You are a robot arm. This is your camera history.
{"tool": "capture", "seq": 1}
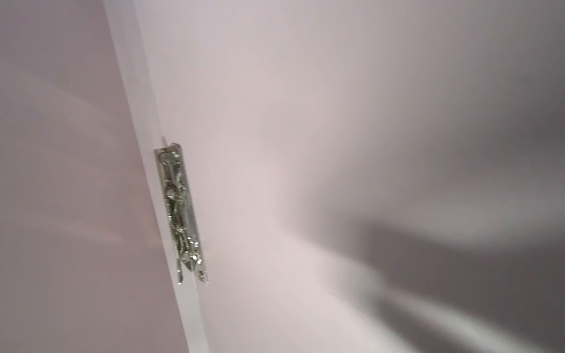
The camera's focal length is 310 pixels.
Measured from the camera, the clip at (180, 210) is 8.1 inches away.
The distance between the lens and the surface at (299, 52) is 3.4 inches.
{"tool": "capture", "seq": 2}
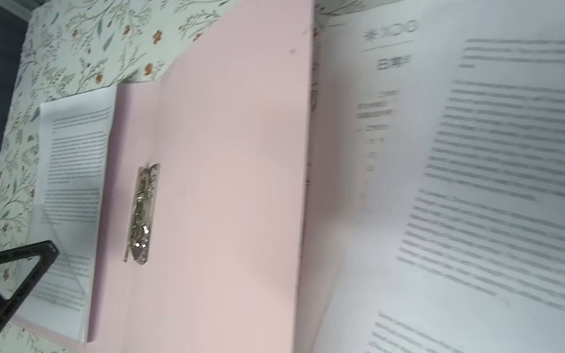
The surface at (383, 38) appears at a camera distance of 9.8 inches.
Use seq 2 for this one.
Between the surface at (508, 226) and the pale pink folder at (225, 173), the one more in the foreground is the surface at (508, 226).
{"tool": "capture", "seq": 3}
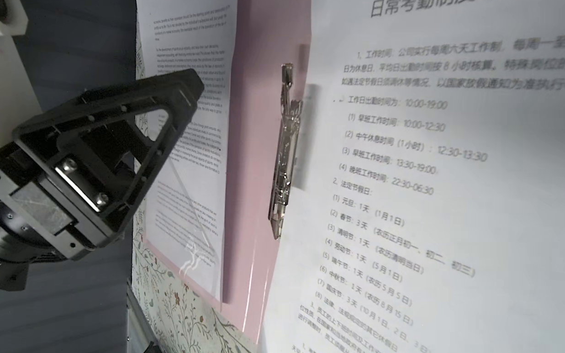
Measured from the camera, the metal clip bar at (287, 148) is 8.5 inches away.
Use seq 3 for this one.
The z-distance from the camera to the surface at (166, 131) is 6.3 inches.
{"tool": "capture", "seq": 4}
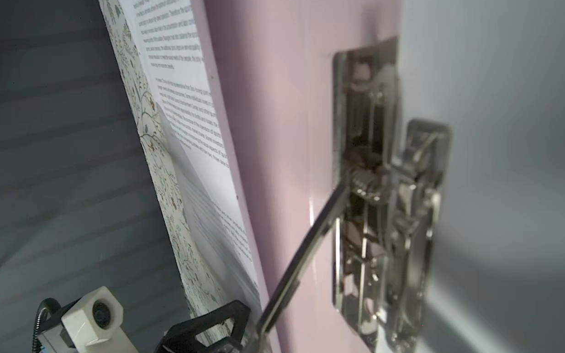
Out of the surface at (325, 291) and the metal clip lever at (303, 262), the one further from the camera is the surface at (325, 291).
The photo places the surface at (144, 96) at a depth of 13.5 inches.
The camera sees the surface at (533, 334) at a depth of 2.5 inches.
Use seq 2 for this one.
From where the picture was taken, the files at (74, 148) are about 16.5 inches away.
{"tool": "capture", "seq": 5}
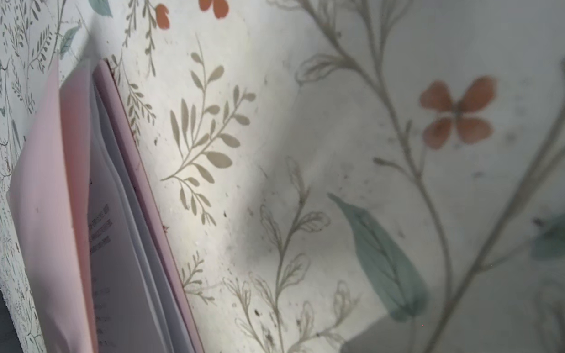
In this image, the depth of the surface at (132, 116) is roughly 5.8 inches.
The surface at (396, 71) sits 2.8 inches from the camera.
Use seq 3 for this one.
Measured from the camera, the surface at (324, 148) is 8.3 inches away.
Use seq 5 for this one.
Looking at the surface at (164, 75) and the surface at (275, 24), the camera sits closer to the surface at (275, 24).
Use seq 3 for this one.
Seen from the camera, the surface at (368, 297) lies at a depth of 7.3 inches.
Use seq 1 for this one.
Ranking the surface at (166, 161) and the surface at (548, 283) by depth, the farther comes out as the surface at (166, 161).
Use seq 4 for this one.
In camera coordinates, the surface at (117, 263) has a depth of 21.1 inches.
